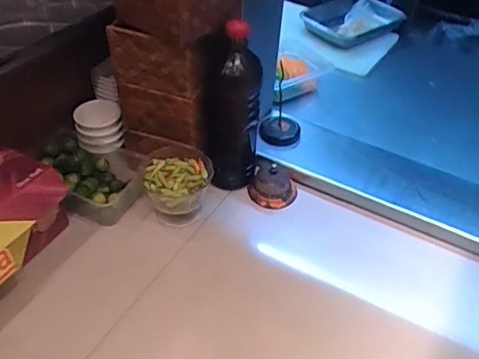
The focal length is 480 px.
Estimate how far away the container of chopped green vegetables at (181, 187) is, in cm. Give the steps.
Opposite edges: (176, 143), (176, 226)
True size ≈ 12.4 cm
Size in the image = 226 - 143 = 83 px
Depth = focal length · true size / size in the image = 480 · 12.4 / 83 = 71.7 cm
